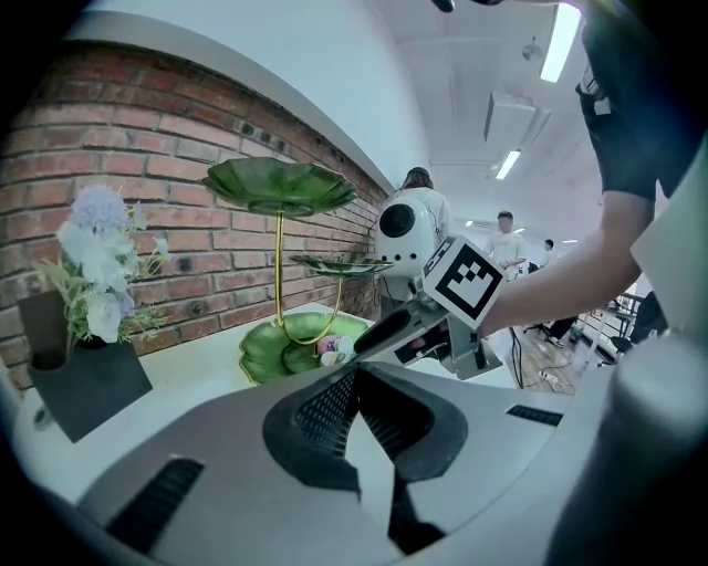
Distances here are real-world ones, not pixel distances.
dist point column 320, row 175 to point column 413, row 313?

177 mm

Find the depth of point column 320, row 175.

119 mm

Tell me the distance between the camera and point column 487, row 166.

2316 mm

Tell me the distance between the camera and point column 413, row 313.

198 mm

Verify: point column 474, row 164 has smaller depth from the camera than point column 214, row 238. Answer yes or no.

No

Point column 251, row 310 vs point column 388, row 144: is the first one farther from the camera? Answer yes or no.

No

